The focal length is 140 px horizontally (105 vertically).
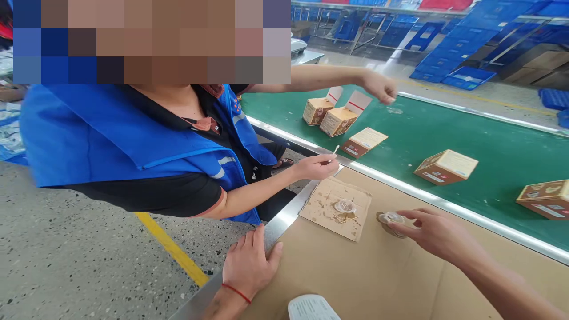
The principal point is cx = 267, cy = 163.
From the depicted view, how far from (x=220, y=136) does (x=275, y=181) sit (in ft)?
0.60

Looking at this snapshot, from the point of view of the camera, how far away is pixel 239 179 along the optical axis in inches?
14.43

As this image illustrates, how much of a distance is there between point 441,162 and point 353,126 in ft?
0.97

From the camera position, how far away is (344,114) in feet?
1.52

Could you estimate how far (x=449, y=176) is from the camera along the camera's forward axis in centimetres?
38.6

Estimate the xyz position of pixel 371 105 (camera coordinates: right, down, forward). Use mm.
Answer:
(476, -351, 652)

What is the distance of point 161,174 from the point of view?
0.18m

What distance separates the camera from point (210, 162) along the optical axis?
250mm

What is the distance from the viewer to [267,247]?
316mm

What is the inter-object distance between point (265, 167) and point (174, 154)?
0.44m

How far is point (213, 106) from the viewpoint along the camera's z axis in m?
0.28

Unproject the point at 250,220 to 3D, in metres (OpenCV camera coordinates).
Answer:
(-0.066, 0.286, 0.531)

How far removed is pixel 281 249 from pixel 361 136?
464 millimetres

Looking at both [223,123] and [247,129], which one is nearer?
[223,123]

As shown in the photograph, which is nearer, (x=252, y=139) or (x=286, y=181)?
(x=286, y=181)

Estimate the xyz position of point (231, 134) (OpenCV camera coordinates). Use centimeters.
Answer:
(-9.1, -9.4, 35.0)

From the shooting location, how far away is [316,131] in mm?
550

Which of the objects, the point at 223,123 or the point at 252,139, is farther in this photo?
the point at 252,139

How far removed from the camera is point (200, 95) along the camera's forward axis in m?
0.26

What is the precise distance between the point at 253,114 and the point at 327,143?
1.169 ft

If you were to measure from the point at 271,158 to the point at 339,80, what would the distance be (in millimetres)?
449
